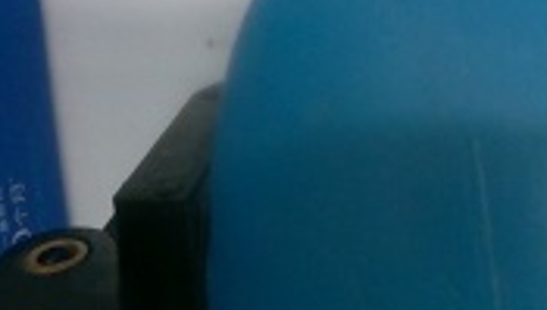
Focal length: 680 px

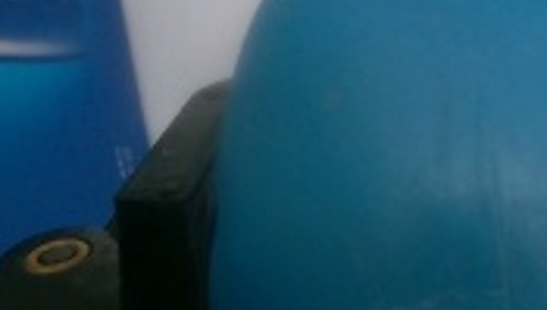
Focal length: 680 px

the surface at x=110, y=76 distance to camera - 303 mm.
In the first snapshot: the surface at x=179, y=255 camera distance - 79 mm.
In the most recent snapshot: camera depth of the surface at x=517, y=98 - 69 mm.
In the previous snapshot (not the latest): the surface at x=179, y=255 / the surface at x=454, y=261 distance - 31 mm.
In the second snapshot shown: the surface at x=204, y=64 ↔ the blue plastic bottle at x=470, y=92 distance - 263 mm.
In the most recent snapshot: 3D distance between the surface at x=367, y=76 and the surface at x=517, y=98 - 16 mm.
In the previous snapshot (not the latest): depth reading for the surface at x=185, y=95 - 229 mm.
